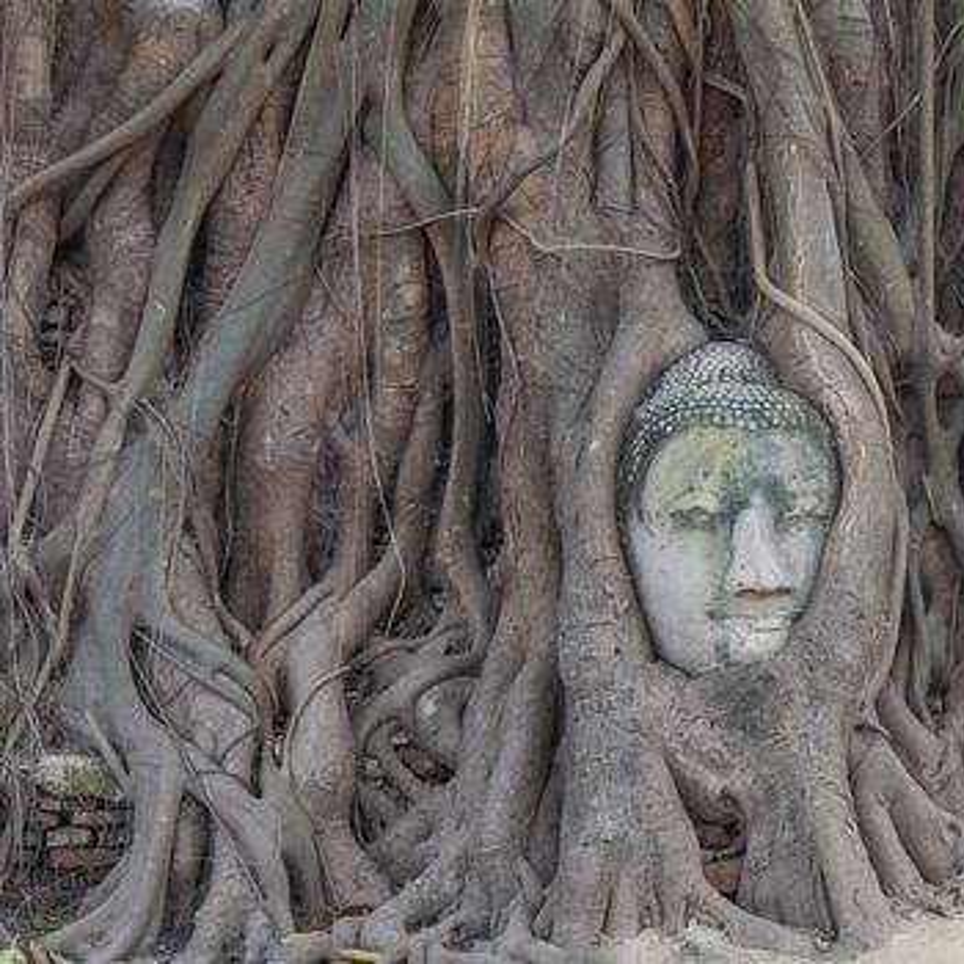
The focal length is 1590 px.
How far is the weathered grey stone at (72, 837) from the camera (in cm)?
393.4
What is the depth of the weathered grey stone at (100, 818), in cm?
393.9
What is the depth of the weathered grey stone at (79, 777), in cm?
390.0
